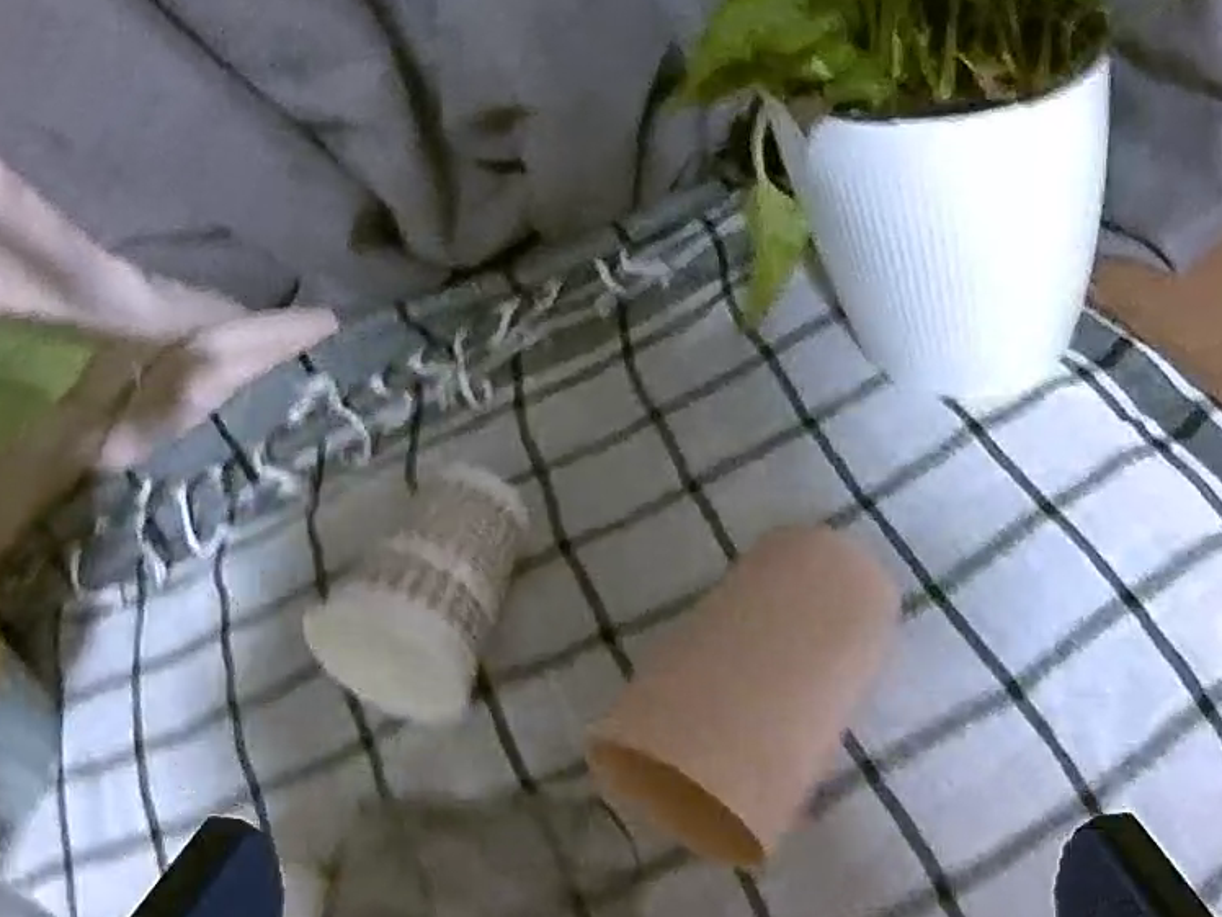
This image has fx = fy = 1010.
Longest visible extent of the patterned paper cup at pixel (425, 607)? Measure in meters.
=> 0.108
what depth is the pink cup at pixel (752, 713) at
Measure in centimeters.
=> 30.3
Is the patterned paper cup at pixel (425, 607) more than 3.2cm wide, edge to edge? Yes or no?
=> Yes.
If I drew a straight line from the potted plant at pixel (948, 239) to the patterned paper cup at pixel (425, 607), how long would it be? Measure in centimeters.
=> 23.9
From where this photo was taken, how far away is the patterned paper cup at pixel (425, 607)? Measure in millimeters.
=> 371
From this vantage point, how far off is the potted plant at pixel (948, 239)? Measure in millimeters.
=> 353
